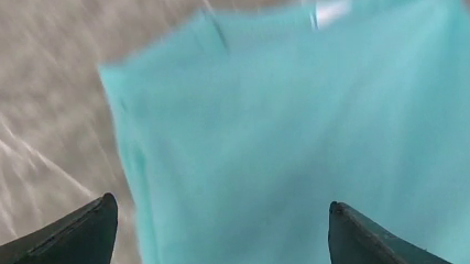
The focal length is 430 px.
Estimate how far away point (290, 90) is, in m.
0.28
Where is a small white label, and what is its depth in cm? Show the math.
Location: (329, 10)
Opposite edges: (315, 16), (350, 9)
Apparent span = √((350 − 315)² + (16 − 9)²) = 36 px
True span ≈ 2.5 cm
Distance from the camera = focal length × true span / apparent span = 430 × 2.5 / 36 = 29.9 cm
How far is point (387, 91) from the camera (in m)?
0.28
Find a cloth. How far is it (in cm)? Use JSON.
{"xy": [370, 100], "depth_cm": 27.6}
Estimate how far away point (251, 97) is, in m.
0.28
